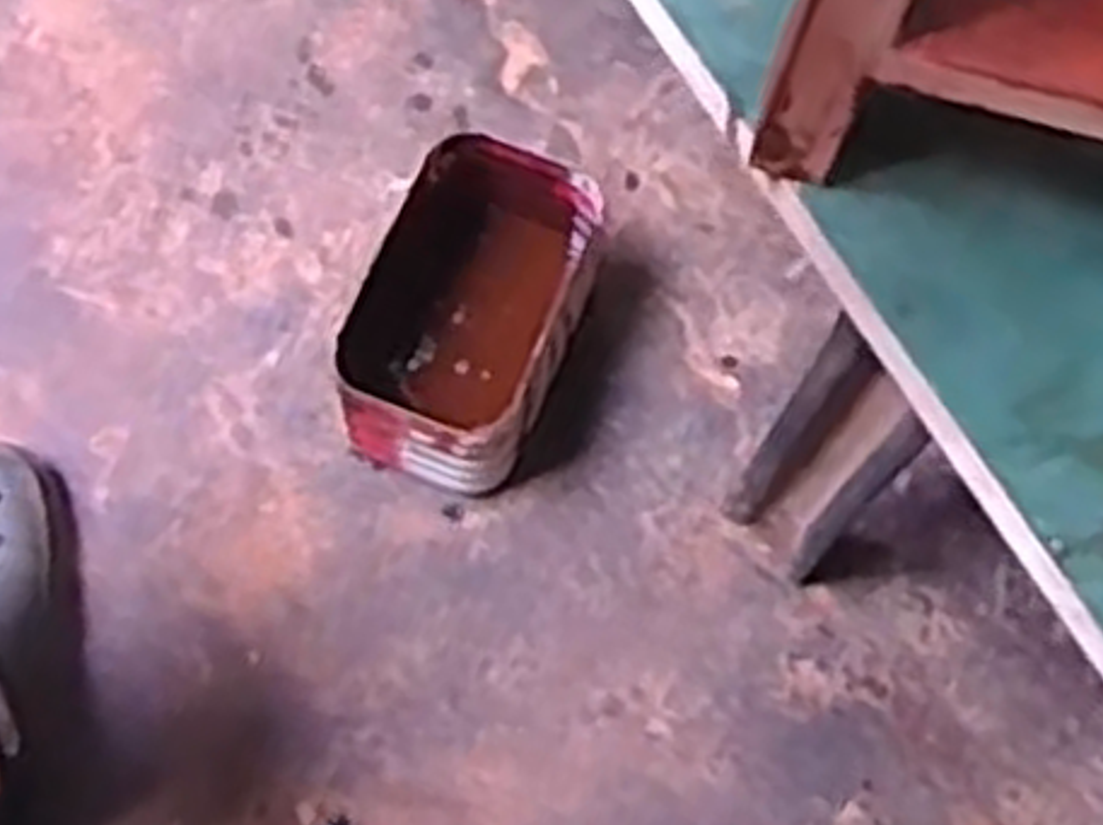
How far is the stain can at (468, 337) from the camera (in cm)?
94.9
